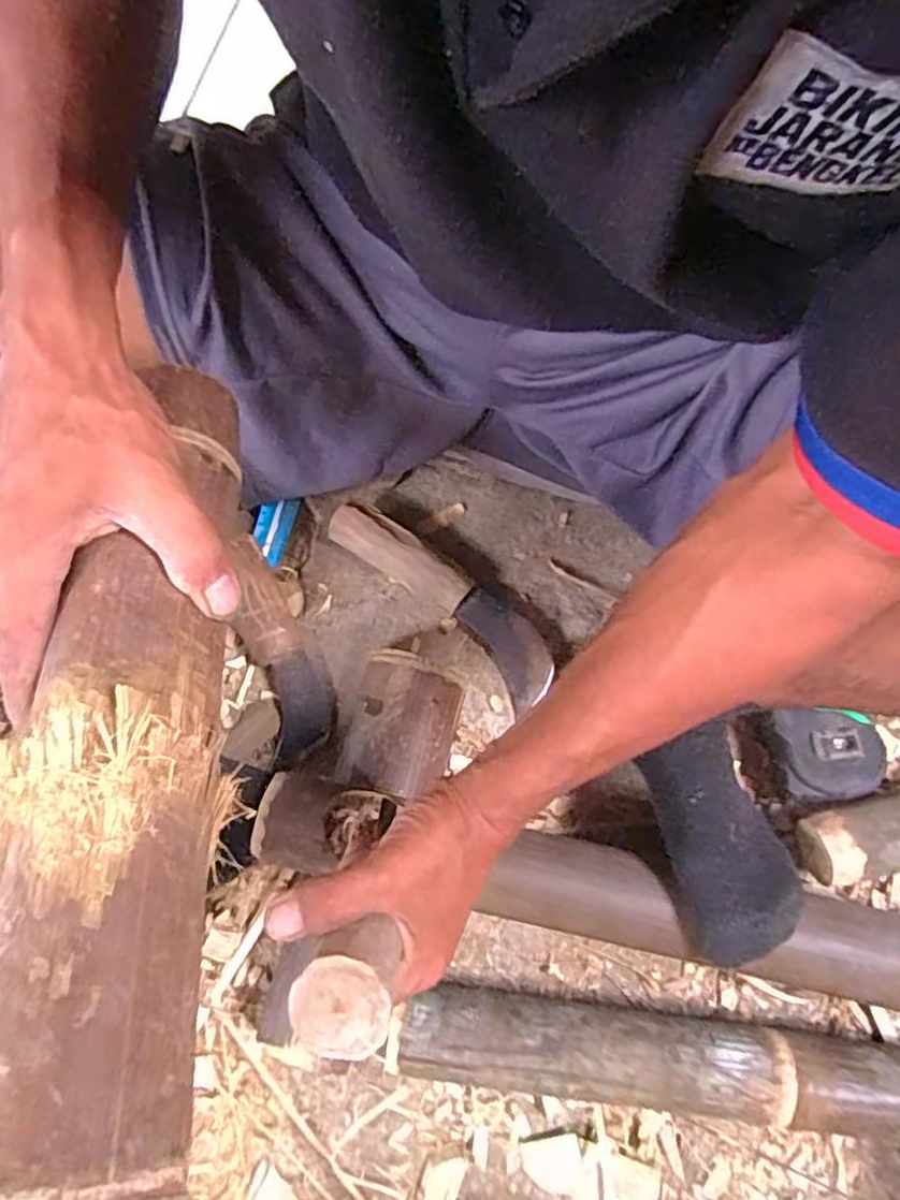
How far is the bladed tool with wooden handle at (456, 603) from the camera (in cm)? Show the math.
Opposite edges: (348, 503), (545, 694)
Actual size ≈ 22.9 cm
Size in the image = √((545 - 348)² + (694 - 503)²) = 274 px
Focal length ≈ 710 px
Depth = focal length × actual size / size in the image = 710 × 22.9 / 274 = 59.3 cm
